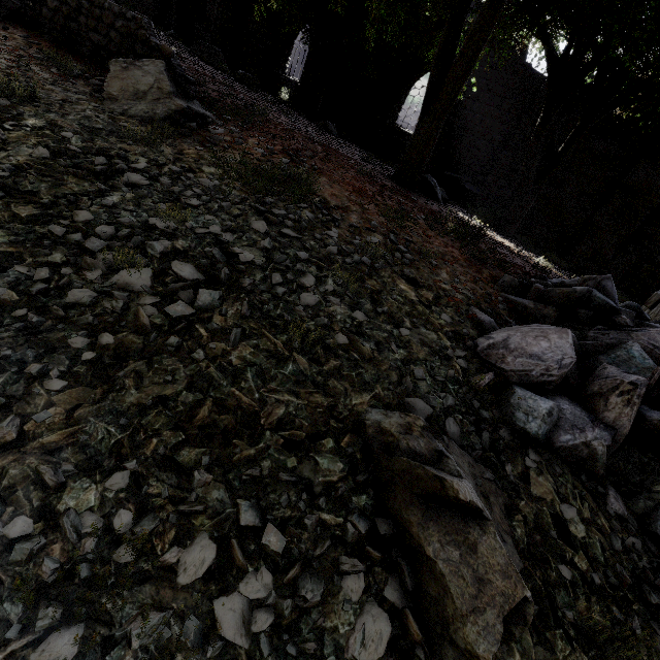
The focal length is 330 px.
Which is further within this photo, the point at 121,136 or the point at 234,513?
the point at 121,136

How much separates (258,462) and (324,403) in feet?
2.11

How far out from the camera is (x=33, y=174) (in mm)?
3062

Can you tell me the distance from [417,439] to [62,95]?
6.09m

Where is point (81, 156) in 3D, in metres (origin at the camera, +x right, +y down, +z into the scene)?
(-2.68, -1.88, 3.57)

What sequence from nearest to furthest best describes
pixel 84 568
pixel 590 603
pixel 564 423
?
pixel 84 568, pixel 590 603, pixel 564 423

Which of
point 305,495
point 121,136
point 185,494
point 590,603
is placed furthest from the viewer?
point 121,136

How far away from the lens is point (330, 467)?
6.88 feet

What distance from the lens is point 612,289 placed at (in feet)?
15.8

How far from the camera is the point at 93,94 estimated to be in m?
4.75

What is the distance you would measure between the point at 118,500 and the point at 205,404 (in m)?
0.65

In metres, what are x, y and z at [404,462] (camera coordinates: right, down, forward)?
(0.44, 0.77, 1.92)

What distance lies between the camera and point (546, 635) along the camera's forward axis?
6.08 feet

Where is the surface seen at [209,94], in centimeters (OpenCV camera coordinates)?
(-234, -458, 641)

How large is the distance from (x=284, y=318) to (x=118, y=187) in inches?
90.5

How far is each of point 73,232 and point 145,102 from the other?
10.7 ft

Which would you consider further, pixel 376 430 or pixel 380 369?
pixel 380 369

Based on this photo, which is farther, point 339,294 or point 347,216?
point 347,216

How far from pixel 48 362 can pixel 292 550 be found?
5.78ft

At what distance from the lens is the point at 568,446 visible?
2801 mm

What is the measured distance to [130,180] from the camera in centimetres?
353

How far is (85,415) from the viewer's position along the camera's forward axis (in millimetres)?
1819

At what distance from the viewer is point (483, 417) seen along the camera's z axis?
2.85m
